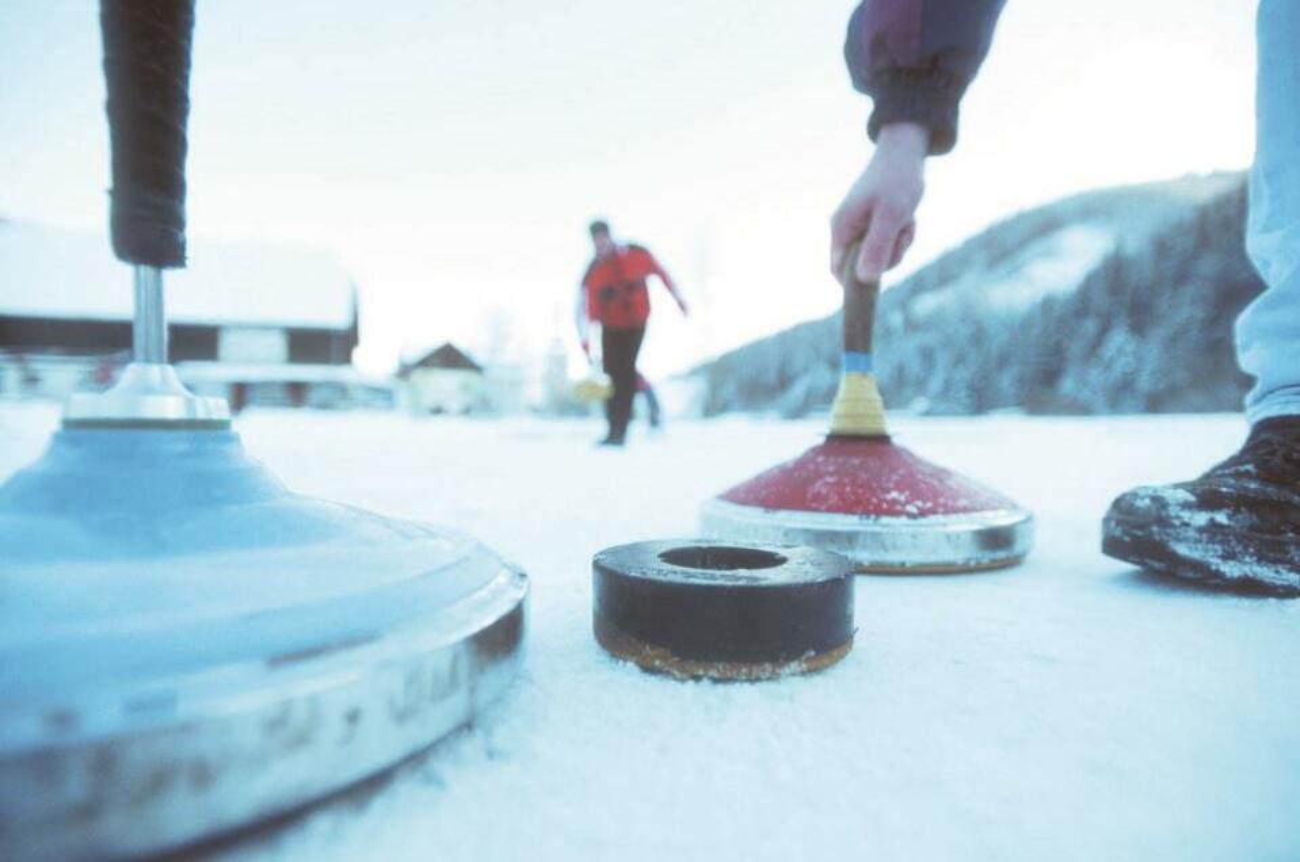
- approx. length of the metal rim of ice stock at (x=884, y=537): 25cm
- closer: the metal rim of ice stock at (x=884, y=537) or the black rubber puck: The black rubber puck
- approx. length of the black rubber puck: 13cm
